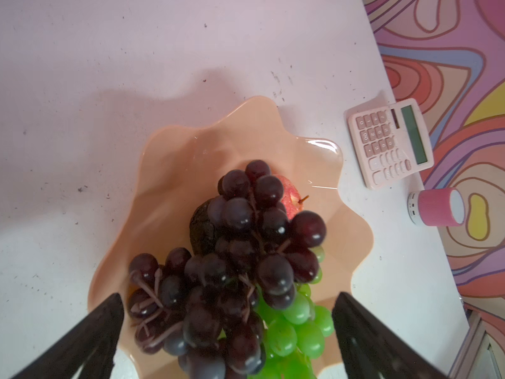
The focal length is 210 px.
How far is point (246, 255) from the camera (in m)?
0.121
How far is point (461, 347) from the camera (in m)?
0.416
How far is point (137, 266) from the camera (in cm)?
13.2
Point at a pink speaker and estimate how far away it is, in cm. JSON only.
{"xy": [436, 207], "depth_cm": 36.3}
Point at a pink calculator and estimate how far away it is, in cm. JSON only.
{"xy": [390, 133], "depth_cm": 36.6}
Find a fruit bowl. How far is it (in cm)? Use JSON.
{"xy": [188, 157], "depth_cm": 18.3}
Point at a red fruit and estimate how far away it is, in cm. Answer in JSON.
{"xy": [291, 198], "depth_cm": 20.3}
